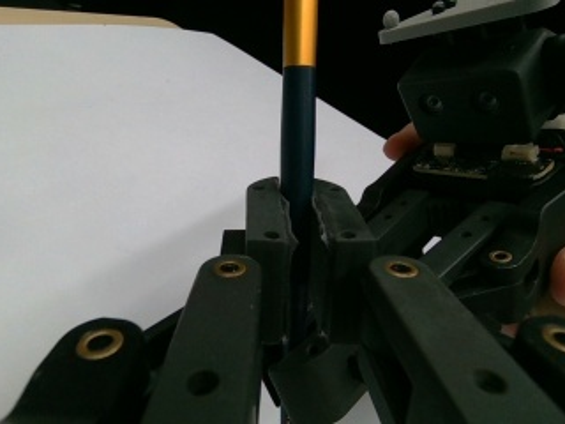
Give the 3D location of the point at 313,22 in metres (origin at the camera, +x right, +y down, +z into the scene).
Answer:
(0.007, -0.042, 0.085)

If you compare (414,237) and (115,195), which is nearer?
(414,237)

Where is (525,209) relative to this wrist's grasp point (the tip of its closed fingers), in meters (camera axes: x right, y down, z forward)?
(0.067, -0.003, 0.005)

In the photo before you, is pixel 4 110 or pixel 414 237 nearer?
pixel 414 237

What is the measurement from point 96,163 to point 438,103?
213mm

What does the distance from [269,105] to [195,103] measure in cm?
10.0

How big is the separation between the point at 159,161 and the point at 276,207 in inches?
8.45

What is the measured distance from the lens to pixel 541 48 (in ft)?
0.380

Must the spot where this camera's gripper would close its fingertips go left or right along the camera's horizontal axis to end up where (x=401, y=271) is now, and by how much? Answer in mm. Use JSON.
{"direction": "right", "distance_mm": 17}

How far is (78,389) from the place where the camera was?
50mm

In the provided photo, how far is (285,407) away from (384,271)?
0.051 m

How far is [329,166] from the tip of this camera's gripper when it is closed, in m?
0.279

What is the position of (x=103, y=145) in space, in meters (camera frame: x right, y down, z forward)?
(-0.128, -0.047, 0.268)

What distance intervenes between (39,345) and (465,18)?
0.194 metres

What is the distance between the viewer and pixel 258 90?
465mm

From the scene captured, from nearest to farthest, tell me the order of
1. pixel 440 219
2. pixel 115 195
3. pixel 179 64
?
pixel 440 219 < pixel 115 195 < pixel 179 64

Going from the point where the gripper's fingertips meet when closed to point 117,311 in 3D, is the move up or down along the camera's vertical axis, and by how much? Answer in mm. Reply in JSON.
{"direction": "down", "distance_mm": 45}

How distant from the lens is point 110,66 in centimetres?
36.3

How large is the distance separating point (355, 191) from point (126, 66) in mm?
259

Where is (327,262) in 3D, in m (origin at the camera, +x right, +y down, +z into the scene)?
(0.009, 0.010, 0.079)

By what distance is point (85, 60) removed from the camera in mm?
352

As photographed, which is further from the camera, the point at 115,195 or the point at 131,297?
the point at 115,195

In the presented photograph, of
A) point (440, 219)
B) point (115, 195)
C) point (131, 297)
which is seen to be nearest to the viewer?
point (440, 219)

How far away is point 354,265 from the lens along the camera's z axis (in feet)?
0.254

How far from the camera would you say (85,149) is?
0.848 feet

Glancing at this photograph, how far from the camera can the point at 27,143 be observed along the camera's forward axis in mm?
239

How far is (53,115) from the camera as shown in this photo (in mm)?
272
